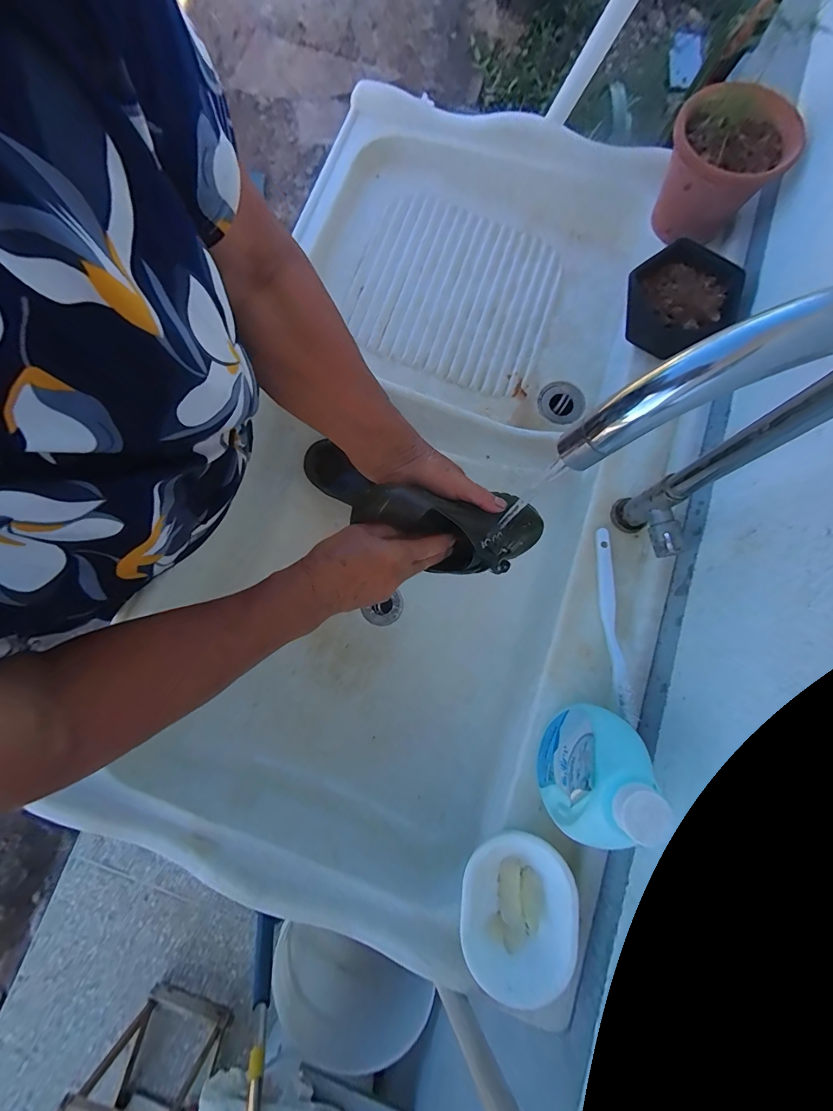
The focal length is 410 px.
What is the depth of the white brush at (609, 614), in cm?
43.0
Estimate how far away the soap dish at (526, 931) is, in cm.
37.5
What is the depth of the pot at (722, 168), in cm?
49.0
